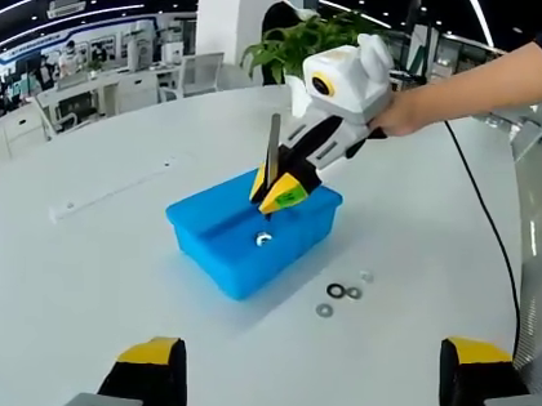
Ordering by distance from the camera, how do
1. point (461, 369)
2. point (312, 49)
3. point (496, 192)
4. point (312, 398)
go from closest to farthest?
point (461, 369)
point (312, 398)
point (496, 192)
point (312, 49)

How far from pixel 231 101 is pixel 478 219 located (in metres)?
0.906

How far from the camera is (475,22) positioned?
3.190 meters

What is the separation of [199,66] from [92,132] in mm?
1885

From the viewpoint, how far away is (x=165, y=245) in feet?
1.009

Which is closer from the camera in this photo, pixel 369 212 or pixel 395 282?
pixel 395 282

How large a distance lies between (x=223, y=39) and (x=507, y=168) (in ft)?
10.522

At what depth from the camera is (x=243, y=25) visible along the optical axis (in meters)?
2.668

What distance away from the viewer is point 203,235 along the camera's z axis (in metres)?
0.319

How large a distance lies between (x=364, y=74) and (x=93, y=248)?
0.365 meters

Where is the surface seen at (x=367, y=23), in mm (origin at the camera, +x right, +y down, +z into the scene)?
(237, -492, 588)

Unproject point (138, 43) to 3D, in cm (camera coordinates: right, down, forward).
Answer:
(-164.2, -189.9, 256.7)

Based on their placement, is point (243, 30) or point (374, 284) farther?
point (243, 30)

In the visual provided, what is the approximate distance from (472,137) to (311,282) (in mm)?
1043

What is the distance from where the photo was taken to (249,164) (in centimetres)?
49.7

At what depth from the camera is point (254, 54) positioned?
0.659 m

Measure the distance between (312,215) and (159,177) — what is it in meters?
0.302

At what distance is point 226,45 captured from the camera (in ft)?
9.408

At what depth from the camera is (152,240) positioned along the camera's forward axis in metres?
0.314

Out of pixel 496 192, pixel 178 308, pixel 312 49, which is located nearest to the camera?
pixel 178 308

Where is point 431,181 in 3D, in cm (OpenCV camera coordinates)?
(31.6, -4.8, 47.4)

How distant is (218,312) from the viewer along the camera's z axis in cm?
23.3

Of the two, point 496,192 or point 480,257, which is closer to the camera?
point 480,257
